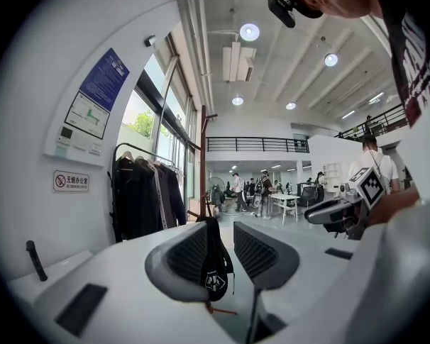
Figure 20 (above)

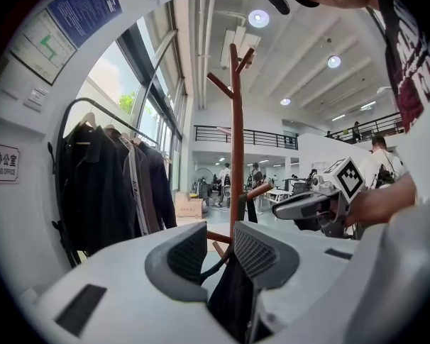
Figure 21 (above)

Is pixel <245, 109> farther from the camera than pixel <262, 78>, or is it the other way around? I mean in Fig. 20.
pixel <245, 109>
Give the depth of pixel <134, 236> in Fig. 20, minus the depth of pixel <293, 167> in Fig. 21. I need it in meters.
-4.50 meters
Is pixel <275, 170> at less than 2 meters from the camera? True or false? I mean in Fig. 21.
false
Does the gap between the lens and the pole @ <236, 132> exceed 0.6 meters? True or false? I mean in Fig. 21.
false
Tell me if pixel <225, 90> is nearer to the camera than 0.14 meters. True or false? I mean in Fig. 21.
false
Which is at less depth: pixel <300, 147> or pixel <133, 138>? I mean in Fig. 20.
pixel <133, 138>
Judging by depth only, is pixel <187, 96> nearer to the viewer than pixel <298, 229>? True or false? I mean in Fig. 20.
false
